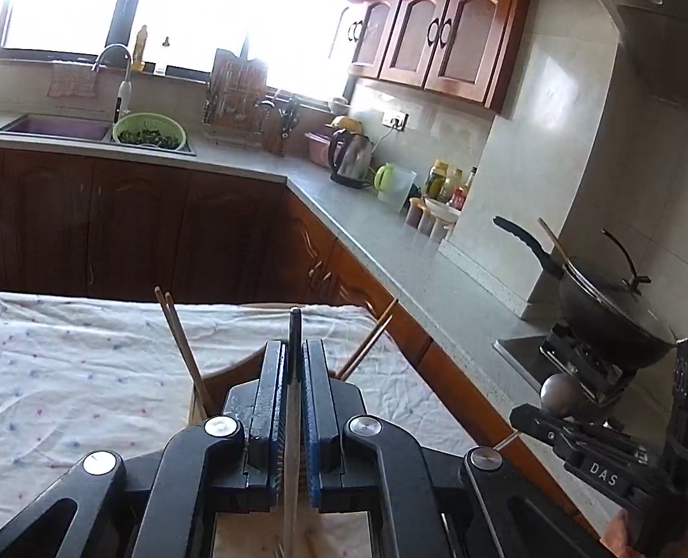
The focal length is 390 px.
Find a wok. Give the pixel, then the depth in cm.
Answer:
(609,318), 60.1 cm

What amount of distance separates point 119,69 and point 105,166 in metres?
0.643

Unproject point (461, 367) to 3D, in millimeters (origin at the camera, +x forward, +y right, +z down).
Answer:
(699, 222, 166)

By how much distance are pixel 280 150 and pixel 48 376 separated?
1558 millimetres

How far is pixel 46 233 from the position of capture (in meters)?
1.131

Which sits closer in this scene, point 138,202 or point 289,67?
point 138,202

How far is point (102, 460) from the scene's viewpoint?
57 mm

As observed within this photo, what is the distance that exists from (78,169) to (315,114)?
1240mm

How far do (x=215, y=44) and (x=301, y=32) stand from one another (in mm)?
487

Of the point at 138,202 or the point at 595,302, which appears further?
the point at 138,202

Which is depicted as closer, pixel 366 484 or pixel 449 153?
pixel 366 484

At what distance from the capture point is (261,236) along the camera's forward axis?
1.538 m

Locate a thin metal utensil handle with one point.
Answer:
[294,337]

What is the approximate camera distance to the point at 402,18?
128.8 centimetres

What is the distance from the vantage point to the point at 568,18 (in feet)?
2.475

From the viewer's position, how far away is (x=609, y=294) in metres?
0.618

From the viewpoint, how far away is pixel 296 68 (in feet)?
6.366

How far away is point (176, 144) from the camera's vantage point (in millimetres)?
1418

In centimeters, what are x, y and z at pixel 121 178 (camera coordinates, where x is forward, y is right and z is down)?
(118.0, -76.8, -34.6)
